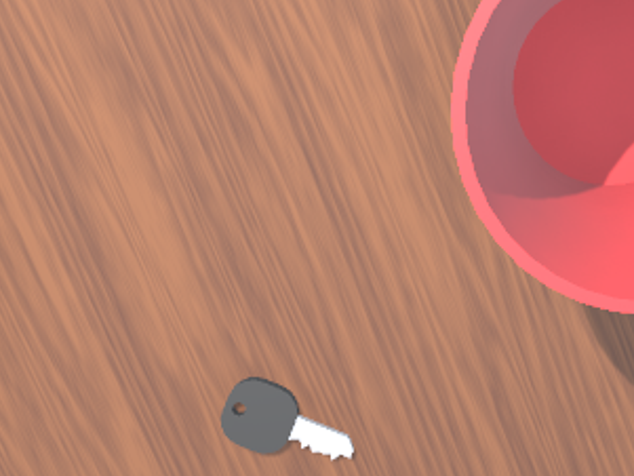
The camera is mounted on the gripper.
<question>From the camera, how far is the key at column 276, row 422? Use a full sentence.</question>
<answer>The depth of the key at column 276, row 422 is 39.1 cm.</answer>
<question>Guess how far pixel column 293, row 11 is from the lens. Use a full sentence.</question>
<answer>The camera depth at pixel column 293, row 11 is 37.4 cm.</answer>
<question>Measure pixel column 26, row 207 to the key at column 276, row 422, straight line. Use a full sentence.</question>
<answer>Pixel column 26, row 207 and the key at column 276, row 422 are 9.4 cm apart.</answer>
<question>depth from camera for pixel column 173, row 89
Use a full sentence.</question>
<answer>Pixel column 173, row 89 appears at a camera distance of 38.2 cm.</answer>
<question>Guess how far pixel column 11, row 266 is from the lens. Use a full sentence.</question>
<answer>From where the picture was taken, pixel column 11, row 266 is about 39.6 cm away.</answer>
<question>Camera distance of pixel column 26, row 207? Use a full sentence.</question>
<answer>Seen from the camera, pixel column 26, row 207 lies at a depth of 39.2 cm.</answer>
